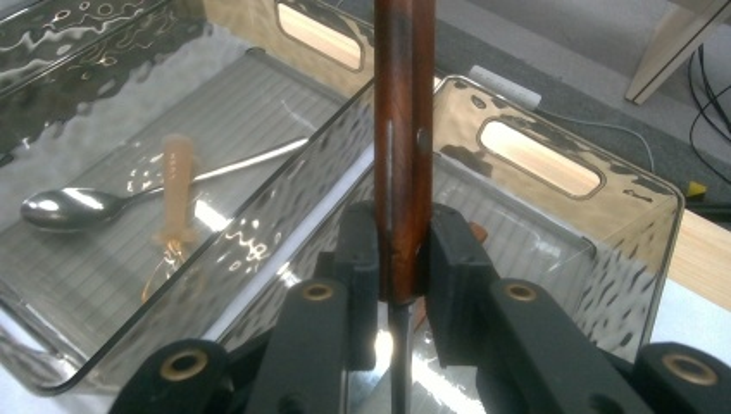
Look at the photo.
How far off is the spoon at column 64, row 209 from whoever took this picture?
0.23 meters

Could you estimate how far the spot at pixel column 333, row 35 is from the camera?
0.28 meters

closest to cam between the spot at pixel column 516, row 249 and the spot at pixel column 73, row 388?
the spot at pixel column 73, row 388

